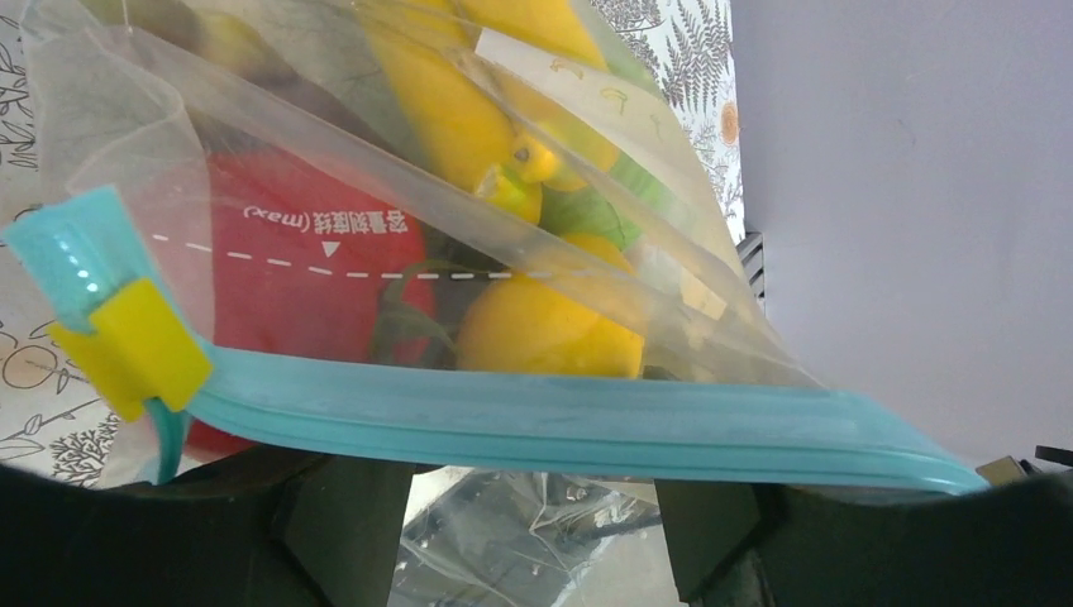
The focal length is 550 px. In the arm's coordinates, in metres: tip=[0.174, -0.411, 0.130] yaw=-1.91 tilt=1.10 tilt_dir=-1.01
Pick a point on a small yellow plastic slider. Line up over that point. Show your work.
Small yellow plastic slider: at (139, 359)
Spot straight below the gripper: (311, 335)
Gap right in the picture ≈ -0.089 m
Gap up in the picture ≈ 0.018 m (as if seen from straight overhead; perspective puts the point's pixel below the landing spot)
Picture right, in the arm's axes = (cos(yaw), sin(yaw)) = (cos(-1.91), sin(-1.91)) = (-0.333, -0.943)
Picture up, in the arm's axes = (-sin(yaw), cos(yaw)) = (0.943, -0.333)
Move = gap right · picture right + gap up · picture up = -0.089 · (-0.333, -0.943) + 0.018 · (0.943, -0.333) = (0.047, 0.078) m
Goal = tip + move = (0.174, -0.411) + (0.047, 0.078) = (0.221, -0.333) m
Distance to move = √(0.047² + 0.078²) = 0.091 m
Lined up already (within 0.02 m)? 0.091 ≥ 0.02, so no
